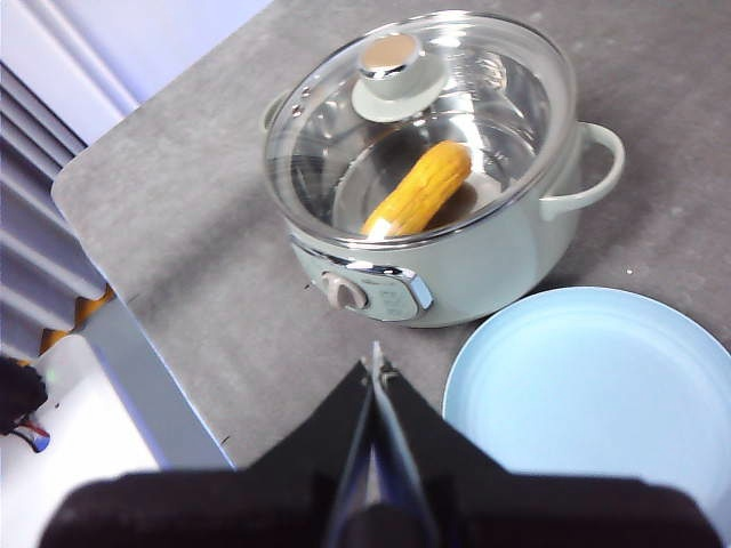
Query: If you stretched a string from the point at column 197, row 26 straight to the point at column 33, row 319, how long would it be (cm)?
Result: approx. 94.2 centimetres
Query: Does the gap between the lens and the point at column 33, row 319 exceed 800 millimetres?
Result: yes
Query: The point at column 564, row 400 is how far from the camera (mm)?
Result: approx. 376 millimetres
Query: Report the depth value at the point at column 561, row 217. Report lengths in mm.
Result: approx. 362 millimetres
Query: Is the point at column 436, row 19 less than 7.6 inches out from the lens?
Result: no
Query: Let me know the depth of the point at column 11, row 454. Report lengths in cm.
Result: approx. 52.8 centimetres
